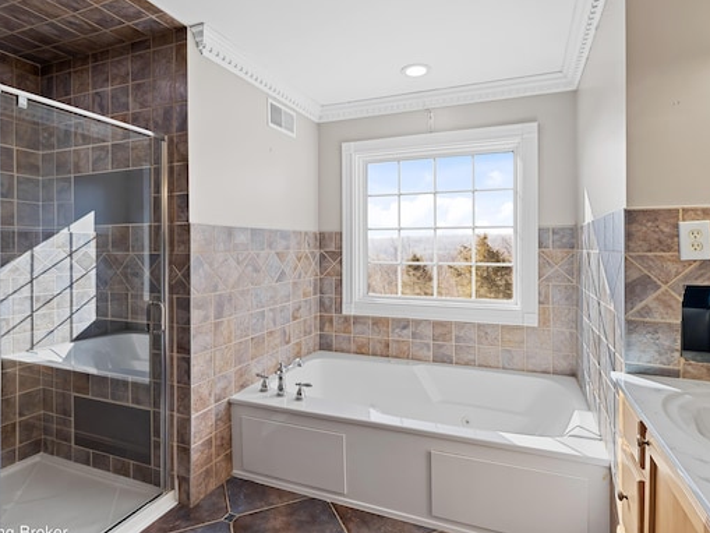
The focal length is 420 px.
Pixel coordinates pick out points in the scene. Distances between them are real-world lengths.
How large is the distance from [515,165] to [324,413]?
2023mm

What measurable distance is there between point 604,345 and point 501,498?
0.80 m

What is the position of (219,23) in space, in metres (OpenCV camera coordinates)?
(-0.66, -1.19, 2.01)

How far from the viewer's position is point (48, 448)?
7.20 feet

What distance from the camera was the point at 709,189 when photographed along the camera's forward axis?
1.29 meters

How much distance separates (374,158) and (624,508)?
252 cm

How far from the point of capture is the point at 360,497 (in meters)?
2.10

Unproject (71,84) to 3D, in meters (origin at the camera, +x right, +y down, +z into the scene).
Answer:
(-1.60, -1.03, 2.35)

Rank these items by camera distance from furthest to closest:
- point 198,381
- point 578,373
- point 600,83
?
point 578,373 → point 198,381 → point 600,83

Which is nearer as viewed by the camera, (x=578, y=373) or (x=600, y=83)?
(x=600, y=83)

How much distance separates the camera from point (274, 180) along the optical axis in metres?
2.71

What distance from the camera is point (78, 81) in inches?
91.6

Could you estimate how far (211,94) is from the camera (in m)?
2.19

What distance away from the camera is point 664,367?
1.36m

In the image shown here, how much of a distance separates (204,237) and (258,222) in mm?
488

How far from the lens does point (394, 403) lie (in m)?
2.88

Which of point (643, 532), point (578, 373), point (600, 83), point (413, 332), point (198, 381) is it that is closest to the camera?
point (643, 532)

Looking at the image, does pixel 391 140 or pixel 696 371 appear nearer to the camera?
pixel 696 371

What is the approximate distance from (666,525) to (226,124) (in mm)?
2413

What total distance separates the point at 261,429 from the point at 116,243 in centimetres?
124

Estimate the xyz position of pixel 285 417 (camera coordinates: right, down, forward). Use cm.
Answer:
(-37, 81, 224)

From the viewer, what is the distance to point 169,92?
6.84 feet
